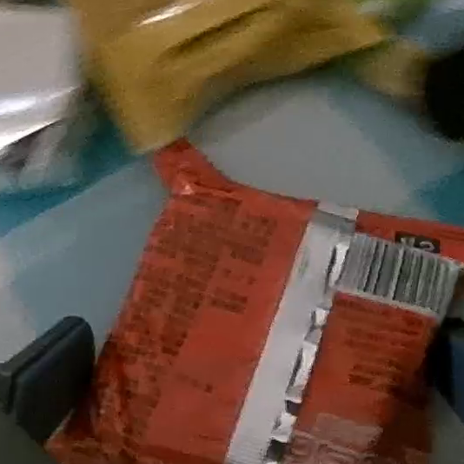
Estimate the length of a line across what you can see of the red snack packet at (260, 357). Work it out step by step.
Physical size ≈ 7.1 cm
Edge pixels: (120, 312), (427, 412)
Size in the image = √((427 − 120)² + (412 − 312)²) = 323 px
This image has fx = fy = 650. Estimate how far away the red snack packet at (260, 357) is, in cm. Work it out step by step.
Depth = focal length × physical size / size in the image = 650 × 7.1 / 323 = 14.3 cm
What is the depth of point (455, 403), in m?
0.124
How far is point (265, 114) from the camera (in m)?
0.201
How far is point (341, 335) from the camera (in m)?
0.134
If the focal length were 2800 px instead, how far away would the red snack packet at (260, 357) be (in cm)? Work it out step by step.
Depth = focal length × physical size / size in the image = 2800 × 7.1 / 323 = 61.5 cm
